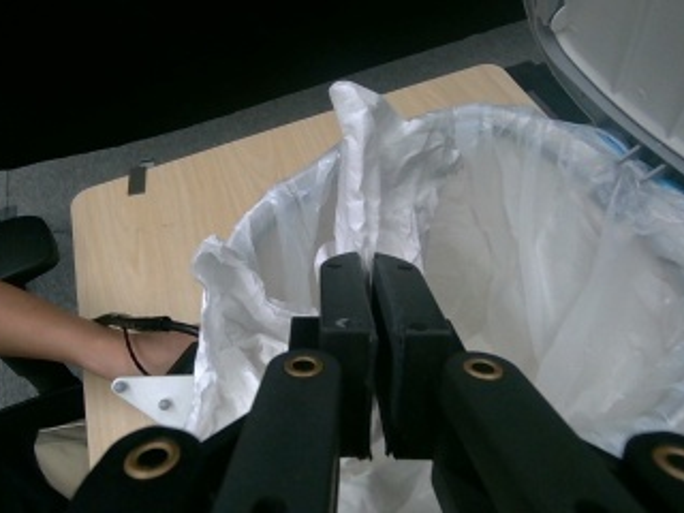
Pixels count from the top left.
Question: For this image, determine the depth of the spot at (182,184). Measure in millimeters. Use a full sentence.
Answer: The distance from the camera to the spot at (182,184) comes out to 563 millimeters.

Question: What is the distance between the camera and the white bin liner at (368,193)? Measure in millimeters. Use a full sentence.
Answer: In this image, the depth of the white bin liner at (368,193) is roughly 125 millimeters.

Question: Could you estimate how far the spot at (80,291) is from the camera? Measure in millimeters. Use a full sentence.
Answer: Along the camera's viewing axis, the spot at (80,291) is 490 millimeters out.

Question: What's the additional depth of the spot at (616,298) compared with the spot at (663,84)? Measure in millimeters. Use a full sentence.
Answer: The camera's distance to the spot at (616,298) is greater than its distance to the spot at (663,84) by 45 millimeters.

